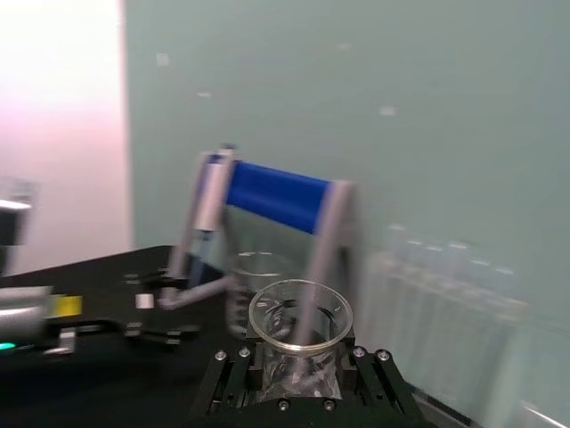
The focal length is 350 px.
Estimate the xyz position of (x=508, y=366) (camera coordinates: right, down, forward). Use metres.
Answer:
(0.256, 0.172, 0.393)

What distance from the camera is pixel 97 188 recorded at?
984mm

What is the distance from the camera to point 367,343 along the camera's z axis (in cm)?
46.6

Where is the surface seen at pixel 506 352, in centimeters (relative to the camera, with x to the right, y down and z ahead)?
(25.3, 15.7, 39.3)

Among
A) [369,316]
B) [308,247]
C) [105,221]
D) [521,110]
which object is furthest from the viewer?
[105,221]

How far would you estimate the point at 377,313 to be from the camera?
0.45 m

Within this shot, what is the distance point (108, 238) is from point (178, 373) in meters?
0.71

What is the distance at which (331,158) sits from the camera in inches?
20.71

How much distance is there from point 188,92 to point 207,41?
118mm

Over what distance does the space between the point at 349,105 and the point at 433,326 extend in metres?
0.32

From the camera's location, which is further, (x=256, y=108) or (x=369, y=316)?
(x=256, y=108)

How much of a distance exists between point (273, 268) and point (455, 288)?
29.2 centimetres

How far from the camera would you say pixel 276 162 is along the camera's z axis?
610mm

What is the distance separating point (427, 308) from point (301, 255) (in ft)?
0.73

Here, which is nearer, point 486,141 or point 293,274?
point 486,141

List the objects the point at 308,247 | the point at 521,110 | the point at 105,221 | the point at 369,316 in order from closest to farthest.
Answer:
the point at 521,110
the point at 369,316
the point at 308,247
the point at 105,221

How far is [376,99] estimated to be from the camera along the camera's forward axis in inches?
18.19

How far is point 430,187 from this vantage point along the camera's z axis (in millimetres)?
429

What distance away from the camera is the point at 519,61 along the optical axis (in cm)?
34.7

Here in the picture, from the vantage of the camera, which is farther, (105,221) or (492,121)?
(105,221)

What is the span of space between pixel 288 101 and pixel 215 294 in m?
0.38

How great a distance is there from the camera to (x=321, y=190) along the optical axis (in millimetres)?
434

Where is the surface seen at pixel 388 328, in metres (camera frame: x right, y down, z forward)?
(0.149, 0.160, 0.490)
